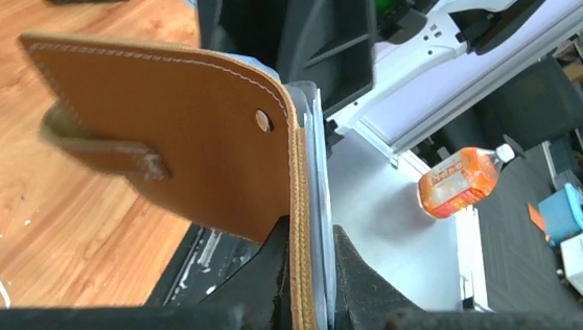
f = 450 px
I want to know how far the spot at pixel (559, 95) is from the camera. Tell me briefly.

I'd say 7.8 feet.

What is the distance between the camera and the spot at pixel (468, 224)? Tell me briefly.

About 3.4 feet from the camera.

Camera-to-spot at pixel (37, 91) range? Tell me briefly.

Somewhere near 1.7 feet.

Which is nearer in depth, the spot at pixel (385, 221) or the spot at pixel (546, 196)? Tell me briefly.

The nearer one is the spot at pixel (385, 221).

